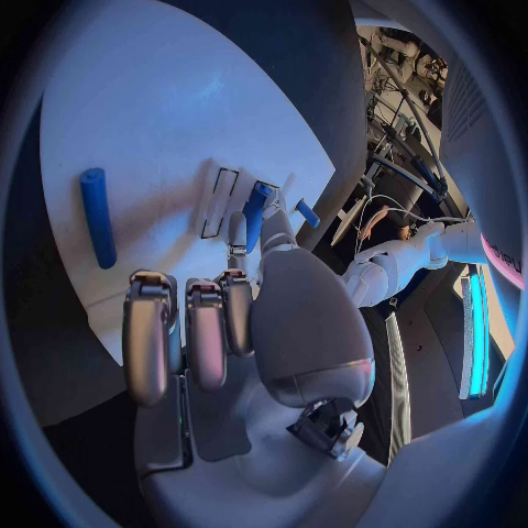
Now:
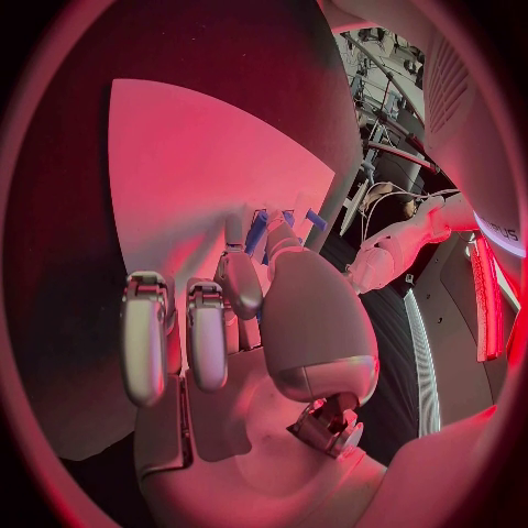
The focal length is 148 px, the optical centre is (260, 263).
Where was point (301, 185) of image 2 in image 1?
[296, 164]
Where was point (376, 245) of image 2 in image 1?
[371, 260]
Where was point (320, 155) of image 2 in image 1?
[322, 139]
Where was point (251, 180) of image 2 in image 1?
[227, 128]
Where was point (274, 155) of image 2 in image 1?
[263, 108]
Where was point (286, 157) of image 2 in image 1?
[279, 118]
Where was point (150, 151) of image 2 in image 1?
out of view
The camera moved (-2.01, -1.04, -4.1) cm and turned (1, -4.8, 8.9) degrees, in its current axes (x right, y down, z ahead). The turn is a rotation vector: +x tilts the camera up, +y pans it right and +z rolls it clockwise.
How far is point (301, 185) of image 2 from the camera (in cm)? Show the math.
Match in image 1: (296, 164)
Lens distortion: too large to triangulate
Depth: about 21.4 cm
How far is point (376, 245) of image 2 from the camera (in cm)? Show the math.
Match in image 1: (371, 260)
Lens distortion: too large to triangulate
Depth: about 35.0 cm
